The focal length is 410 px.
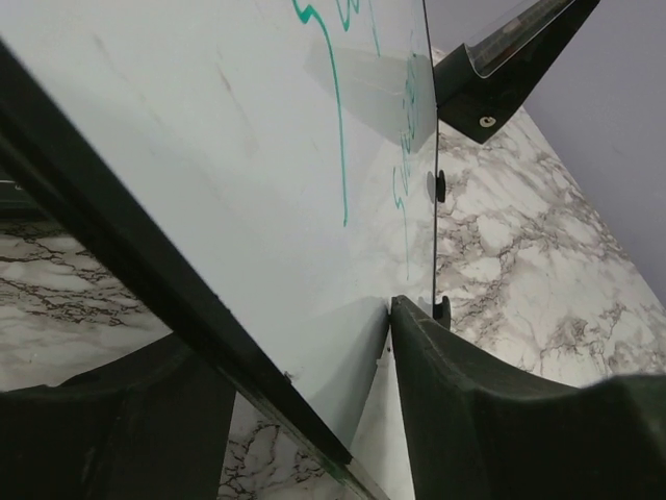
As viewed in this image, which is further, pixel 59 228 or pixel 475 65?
pixel 475 65

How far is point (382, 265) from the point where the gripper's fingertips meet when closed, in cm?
2.8

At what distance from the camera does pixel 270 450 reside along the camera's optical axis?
0.669 feet

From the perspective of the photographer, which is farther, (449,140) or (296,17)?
(449,140)

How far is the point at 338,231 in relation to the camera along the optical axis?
112 millimetres

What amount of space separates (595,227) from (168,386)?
75.1 centimetres

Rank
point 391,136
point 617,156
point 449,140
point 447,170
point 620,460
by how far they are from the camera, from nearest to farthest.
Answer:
point 620,460 < point 391,136 < point 447,170 < point 449,140 < point 617,156

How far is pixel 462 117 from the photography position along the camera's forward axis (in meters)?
0.537

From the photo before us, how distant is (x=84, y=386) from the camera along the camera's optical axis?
6.9cm

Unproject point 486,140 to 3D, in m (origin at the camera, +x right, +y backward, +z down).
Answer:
(0.212, -0.570, -0.161)

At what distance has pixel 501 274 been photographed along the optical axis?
16.47 inches

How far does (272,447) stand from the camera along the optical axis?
20.6 cm

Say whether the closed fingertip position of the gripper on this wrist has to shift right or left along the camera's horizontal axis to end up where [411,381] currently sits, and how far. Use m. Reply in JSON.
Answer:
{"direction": "right", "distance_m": 0.027}

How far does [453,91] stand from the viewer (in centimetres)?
51.5

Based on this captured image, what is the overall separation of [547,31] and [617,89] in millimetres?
380

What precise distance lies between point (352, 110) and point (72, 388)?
0.105m

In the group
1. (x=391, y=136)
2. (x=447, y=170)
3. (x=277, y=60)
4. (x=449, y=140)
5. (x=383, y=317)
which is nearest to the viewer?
(x=277, y=60)

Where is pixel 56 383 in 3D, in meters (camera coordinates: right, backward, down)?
(-0.118, -0.170, 0.054)

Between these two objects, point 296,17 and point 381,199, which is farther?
point 381,199

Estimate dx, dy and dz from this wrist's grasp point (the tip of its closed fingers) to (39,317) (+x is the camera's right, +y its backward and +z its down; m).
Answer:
(-0.125, -0.030, 0.009)

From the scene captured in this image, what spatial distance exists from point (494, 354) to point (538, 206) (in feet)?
1.033

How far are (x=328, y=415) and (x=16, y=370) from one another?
0.148 metres

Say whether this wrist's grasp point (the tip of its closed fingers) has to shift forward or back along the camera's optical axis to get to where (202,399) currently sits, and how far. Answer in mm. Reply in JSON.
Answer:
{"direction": "back", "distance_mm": 49}

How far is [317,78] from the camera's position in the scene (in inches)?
4.13

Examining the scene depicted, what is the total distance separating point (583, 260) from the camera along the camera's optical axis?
0.566 m

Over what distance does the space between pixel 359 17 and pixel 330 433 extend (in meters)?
0.135

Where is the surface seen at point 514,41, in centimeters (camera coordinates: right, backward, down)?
(21.1, -47.7, -25.2)
